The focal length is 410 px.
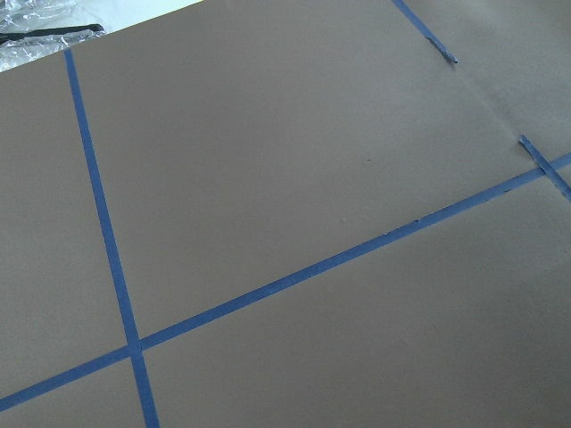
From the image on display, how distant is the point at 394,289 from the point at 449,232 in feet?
0.241

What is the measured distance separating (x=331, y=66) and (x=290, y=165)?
14.0 centimetres

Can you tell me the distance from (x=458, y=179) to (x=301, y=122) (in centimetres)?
16.7

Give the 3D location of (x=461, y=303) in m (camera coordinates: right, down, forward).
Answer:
(0.143, 0.071, 0.338)

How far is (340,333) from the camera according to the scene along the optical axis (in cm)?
33.6

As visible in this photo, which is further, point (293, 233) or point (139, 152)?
point (139, 152)

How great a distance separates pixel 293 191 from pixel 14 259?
0.900ft

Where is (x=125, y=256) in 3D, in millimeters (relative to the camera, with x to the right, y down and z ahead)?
(-149, 37, 386)

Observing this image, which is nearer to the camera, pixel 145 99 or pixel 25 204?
pixel 25 204

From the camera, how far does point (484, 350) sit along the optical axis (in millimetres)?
320

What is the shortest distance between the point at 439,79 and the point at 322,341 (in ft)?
1.000

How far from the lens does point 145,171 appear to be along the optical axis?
0.428 metres

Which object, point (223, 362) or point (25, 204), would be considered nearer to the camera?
point (223, 362)

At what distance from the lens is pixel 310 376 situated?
0.324 m

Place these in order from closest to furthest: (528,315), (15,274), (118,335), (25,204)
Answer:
(528,315)
(118,335)
(15,274)
(25,204)

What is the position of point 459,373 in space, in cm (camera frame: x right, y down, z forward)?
(13.1, 11.9, 31.5)

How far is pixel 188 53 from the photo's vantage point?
503mm

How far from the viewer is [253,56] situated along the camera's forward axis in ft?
1.610

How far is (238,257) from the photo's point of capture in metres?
0.375

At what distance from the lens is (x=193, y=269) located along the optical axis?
14.71 inches

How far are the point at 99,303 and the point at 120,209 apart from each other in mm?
95

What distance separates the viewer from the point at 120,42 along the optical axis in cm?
52.4

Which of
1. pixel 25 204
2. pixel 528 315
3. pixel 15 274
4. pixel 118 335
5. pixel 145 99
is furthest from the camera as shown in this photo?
pixel 145 99
